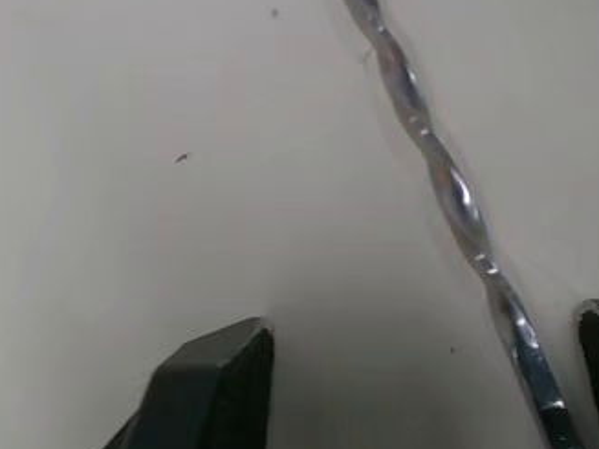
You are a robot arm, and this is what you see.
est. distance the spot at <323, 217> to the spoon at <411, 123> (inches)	0.8
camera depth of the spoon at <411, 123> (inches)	4.6
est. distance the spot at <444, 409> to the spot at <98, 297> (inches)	2.2
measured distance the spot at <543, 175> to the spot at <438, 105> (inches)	0.8
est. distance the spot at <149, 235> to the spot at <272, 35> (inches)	1.6
